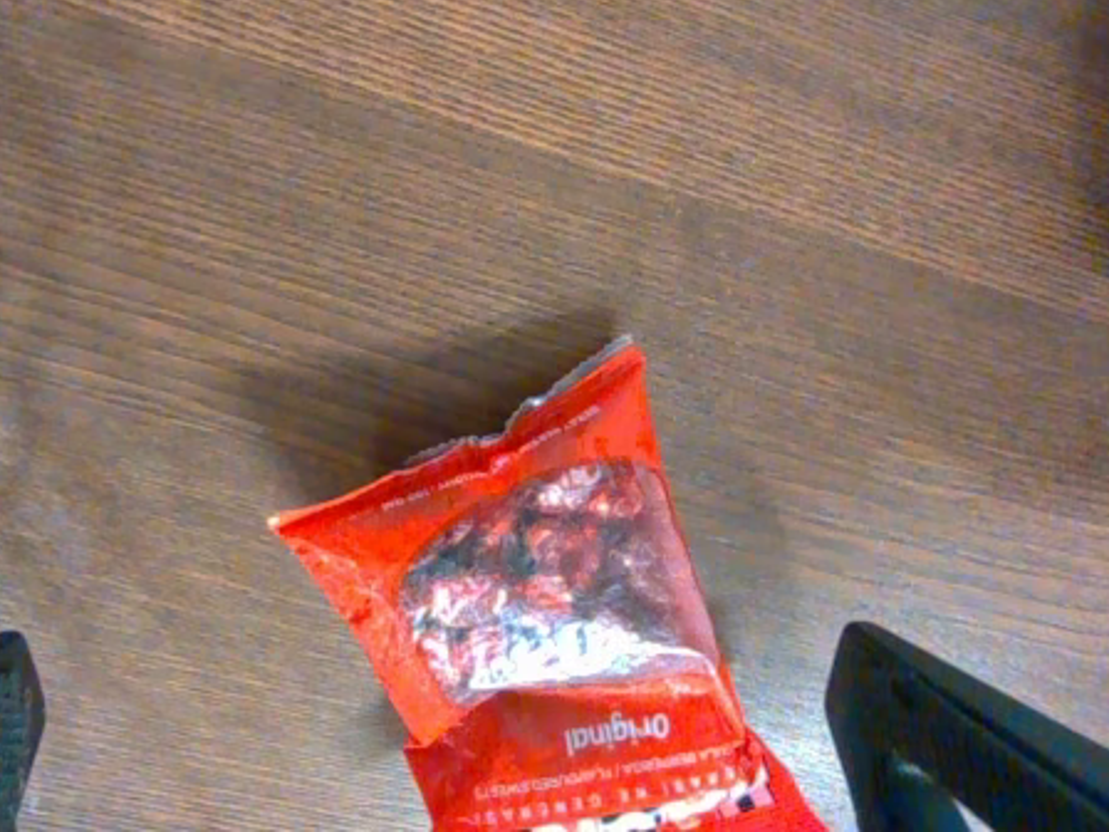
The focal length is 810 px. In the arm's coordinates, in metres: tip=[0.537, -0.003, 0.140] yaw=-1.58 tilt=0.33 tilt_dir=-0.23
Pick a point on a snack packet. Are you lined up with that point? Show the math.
Snack packet: at (501, 560)
Where the gripper would land: (401, 435)
Gap right in the image ≈ 0.026 m
Gap up in the image ≈ -0.028 m
Image right, in the arm's axes = (cos(yaw), sin(yaw)) = (cos(-1.58), sin(-1.58)) = (-0.009, -1.000)
Image up, in the arm's axes = (-sin(yaw), cos(yaw)) = (1.000, -0.009)
Move = gap right × image right + gap up × image up = 0.026 × (-0.009, -1.000) + (-0.028) × (1.000, -0.009) = (-0.028, -0.026) m
Target = tip + move = (0.537, -0.003) + (-0.028, -0.026) = (0.509, -0.029) m
Distance to move = √((-0.028)² + (-0.026)²) = 0.038 m
Lined up (within 0.02 m)? 0.038 ≥ 0.02, so no
